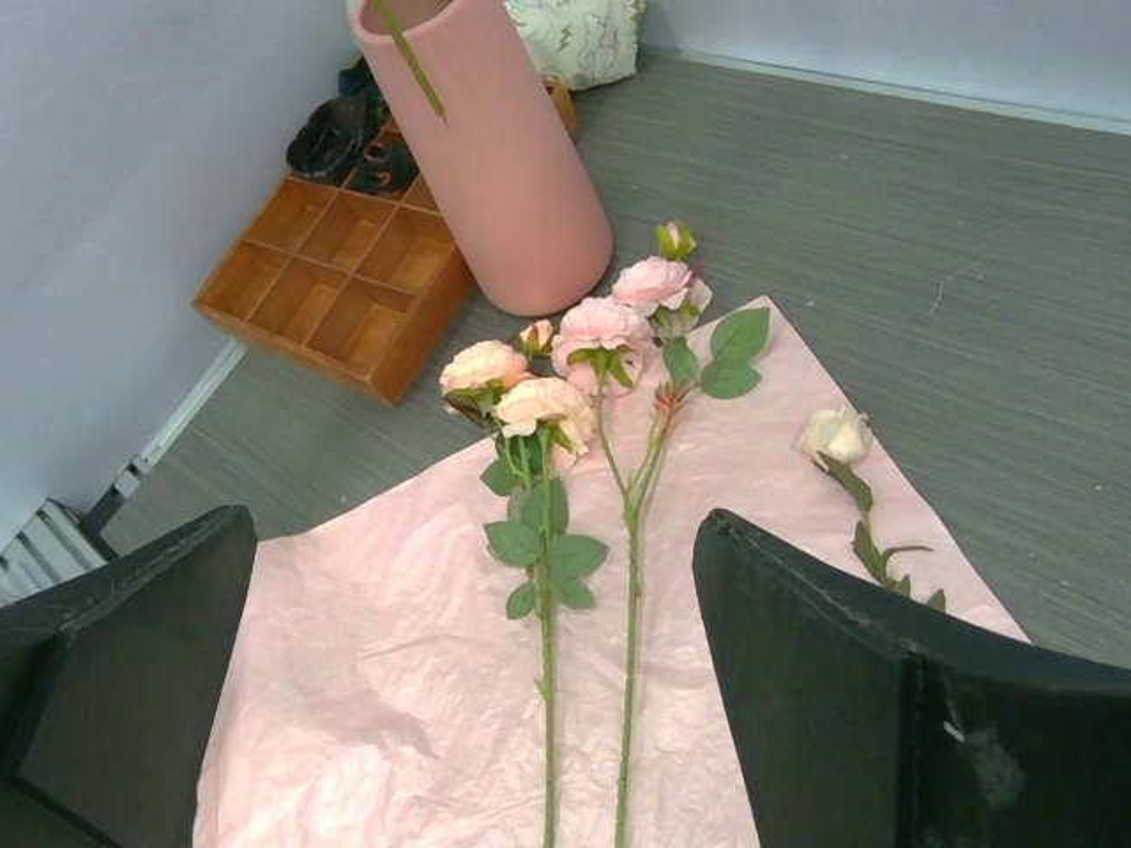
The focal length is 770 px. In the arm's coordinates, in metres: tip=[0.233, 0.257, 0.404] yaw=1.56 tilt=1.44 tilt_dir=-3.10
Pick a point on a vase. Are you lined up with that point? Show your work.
Vase: pixel (493, 151)
Going straight down, the gripper lands at: (709, 776)
Offset right in the picture ≈ -0.060 m
Offset up in the picture ≈ 0.366 m
Picture right, in the arm's axes = (cos(yaw), sin(yaw)) = (cos(1.56), sin(1.56)) = (0.011, 1.000)
Picture up, in the arm's axes = (-sin(yaw), cos(yaw)) = (-1.000, 0.011)
Move = offset right × picture right + offset up × picture up = -0.060 × (0.011, 1.000) + 0.366 × (-1.000, 0.011) = (-0.367, -0.056) m
Goal = tip + move = (0.233, 0.257) + (-0.367, -0.056) = (-0.134, 0.201) m
Distance to move = √((-0.367)² + (-0.056)²) = 0.371 m
Lined up (within 0.02 m)? 0.371 ≥ 0.02, so no
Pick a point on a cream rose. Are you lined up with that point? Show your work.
Cream rose: pixel (545, 401)
Going straight down, the gripper lands at: (709, 776)
Offset right in the picture ≈ -0.073 m
Offset up in the picture ≈ 0.252 m
Picture right, in the arm's axes = (cos(yaw), sin(yaw)) = (cos(1.56), sin(1.56)) = (0.011, 1.000)
Picture up, in the arm's axes = (-sin(yaw), cos(yaw)) = (-1.000, 0.011)
Move = offset right × picture right + offset up × picture up = -0.073 × (0.011, 1.000) + 0.252 × (-1.000, 0.011) = (-0.253, -0.070) m
Goal = tip + move = (0.233, 0.257) + (-0.253, -0.070) = (-0.020, 0.187) m
Distance to move = √((-0.253)² + (-0.070)²) = 0.263 m
Lined up (within 0.02 m)? 0.263 ≥ 0.02, so no
